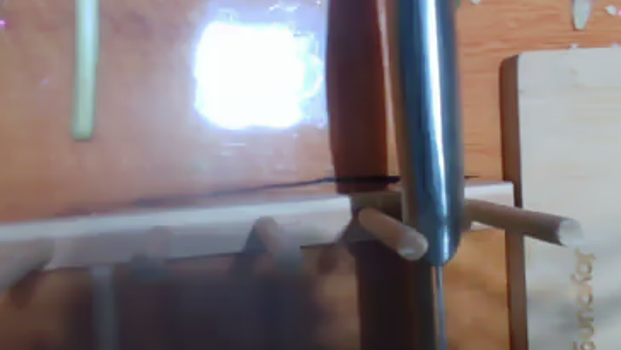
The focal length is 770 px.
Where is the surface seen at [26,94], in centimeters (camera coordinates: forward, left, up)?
(28.6, 10.3, 2.9)

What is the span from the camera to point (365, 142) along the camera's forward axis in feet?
1.00

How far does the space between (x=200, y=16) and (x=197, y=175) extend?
2.35 inches

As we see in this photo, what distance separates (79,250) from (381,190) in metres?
0.11

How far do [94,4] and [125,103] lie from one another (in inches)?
1.45

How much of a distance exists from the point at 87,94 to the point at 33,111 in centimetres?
2.0

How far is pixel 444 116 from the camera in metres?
0.21

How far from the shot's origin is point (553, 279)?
0.30 meters

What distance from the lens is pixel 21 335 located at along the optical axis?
0.938ft

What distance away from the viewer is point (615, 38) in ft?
1.04

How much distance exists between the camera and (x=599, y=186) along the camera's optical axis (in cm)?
29.9

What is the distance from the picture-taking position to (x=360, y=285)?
30.4 centimetres

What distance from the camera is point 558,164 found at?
29.7 cm

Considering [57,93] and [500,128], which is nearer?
[57,93]

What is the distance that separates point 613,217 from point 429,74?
0.13 meters

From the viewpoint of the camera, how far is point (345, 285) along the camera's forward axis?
0.30 meters

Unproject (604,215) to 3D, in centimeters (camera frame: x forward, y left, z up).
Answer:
(30.0, -11.6, -1.6)

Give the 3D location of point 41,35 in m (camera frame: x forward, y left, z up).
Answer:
(0.286, 0.097, 0.050)

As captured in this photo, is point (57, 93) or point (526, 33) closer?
point (57, 93)

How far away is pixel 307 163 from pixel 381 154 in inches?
1.16
